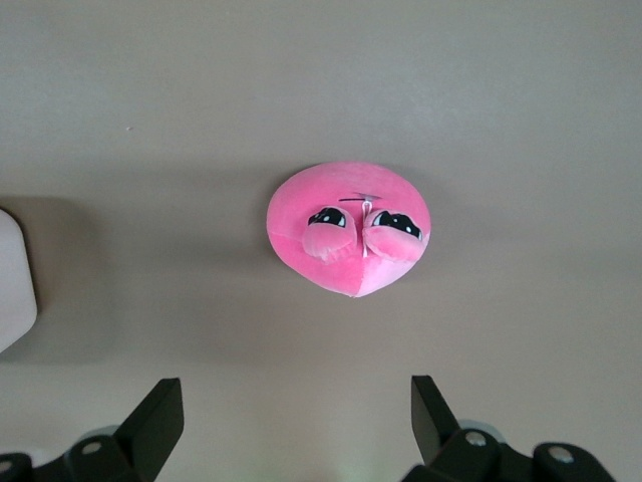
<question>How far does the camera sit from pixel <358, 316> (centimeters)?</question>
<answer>The camera is 56.8 cm from pixel <358, 316>.</answer>
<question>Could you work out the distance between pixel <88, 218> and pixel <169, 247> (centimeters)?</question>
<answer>Around 11.7 cm.</answer>
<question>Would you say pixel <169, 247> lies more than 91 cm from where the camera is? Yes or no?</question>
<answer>No.</answer>
